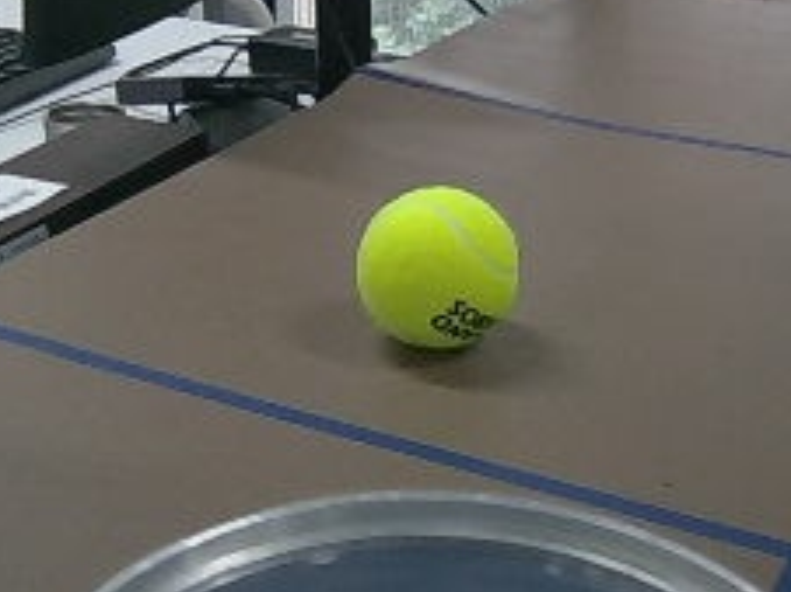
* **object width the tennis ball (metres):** 0.07
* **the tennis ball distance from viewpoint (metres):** 0.66
